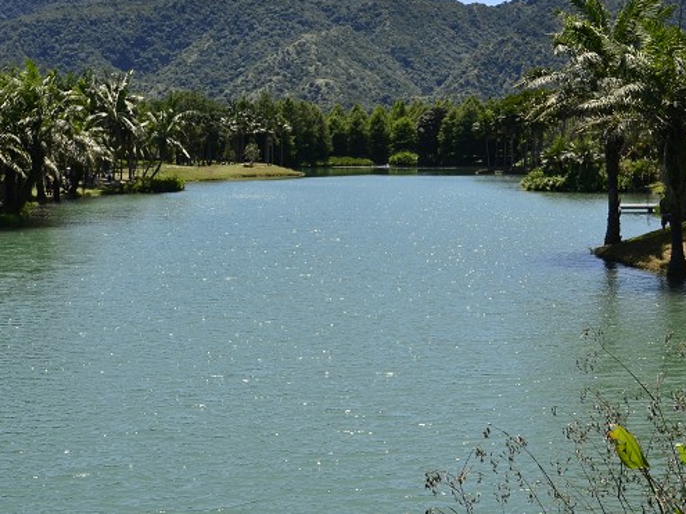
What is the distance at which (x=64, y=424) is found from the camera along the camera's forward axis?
1822 centimetres

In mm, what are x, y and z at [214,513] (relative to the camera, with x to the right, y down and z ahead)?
(-1492, 2969, 13614)

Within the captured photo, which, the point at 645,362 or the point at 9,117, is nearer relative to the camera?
the point at 645,362

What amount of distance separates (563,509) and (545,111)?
94.8ft

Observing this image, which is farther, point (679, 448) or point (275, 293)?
point (275, 293)

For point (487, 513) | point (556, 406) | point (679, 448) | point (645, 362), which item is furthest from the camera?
point (645, 362)

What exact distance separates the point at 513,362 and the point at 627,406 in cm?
587

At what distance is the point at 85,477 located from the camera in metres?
15.3

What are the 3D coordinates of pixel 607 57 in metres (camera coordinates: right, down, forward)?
(8.27, -6.23, 36.79)

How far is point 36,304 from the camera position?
106 feet

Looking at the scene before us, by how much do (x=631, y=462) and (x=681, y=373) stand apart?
14678 millimetres

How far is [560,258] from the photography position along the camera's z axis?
41443 mm

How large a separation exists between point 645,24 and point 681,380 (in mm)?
19958

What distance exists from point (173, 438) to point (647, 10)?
91.1 ft

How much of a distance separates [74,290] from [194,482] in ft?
69.4

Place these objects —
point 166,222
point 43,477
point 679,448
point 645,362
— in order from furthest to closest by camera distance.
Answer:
point 166,222 → point 645,362 → point 43,477 → point 679,448

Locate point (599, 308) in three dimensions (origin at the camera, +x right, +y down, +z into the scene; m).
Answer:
(6.32, 1.26, 28.86)

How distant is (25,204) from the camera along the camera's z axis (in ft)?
234

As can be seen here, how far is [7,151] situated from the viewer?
2522 inches

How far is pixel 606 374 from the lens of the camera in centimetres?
2107

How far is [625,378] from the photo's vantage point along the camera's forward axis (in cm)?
2063

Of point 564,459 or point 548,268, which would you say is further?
point 548,268

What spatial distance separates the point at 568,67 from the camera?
40.3 metres
